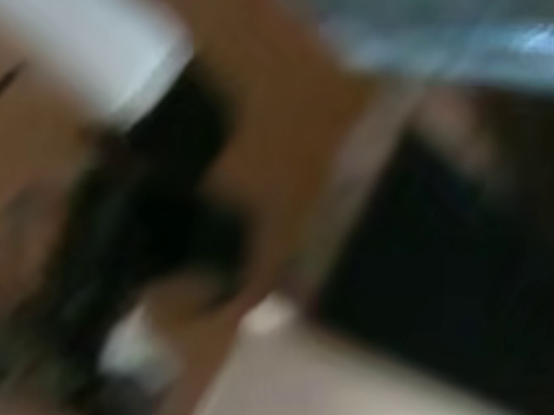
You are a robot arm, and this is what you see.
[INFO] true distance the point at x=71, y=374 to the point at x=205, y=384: 69 centimetres
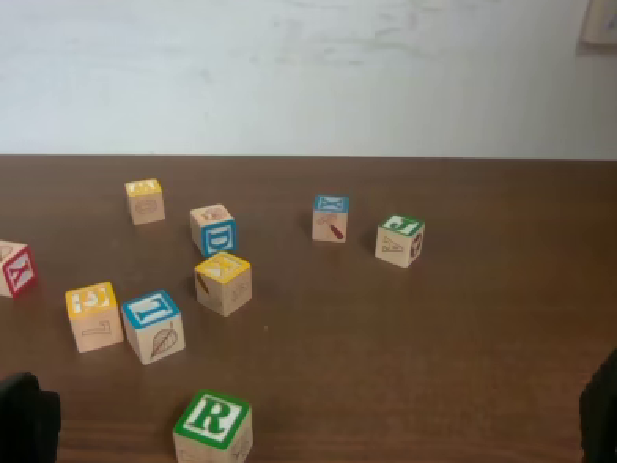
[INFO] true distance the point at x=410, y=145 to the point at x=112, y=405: 45 centimetres
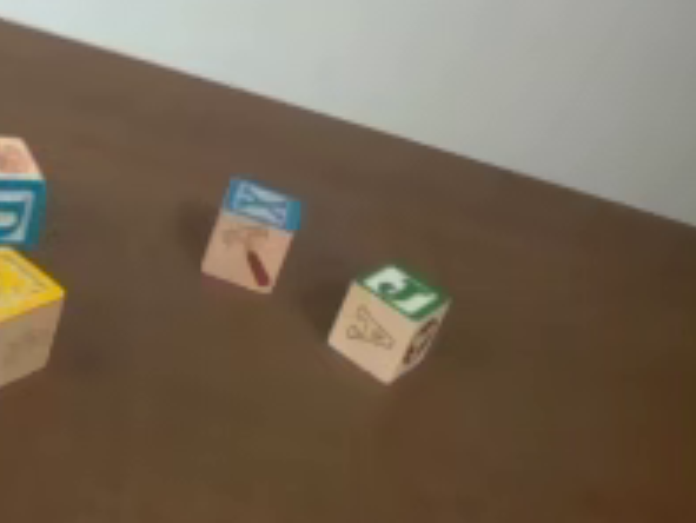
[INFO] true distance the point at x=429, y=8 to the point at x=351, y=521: 33 centimetres
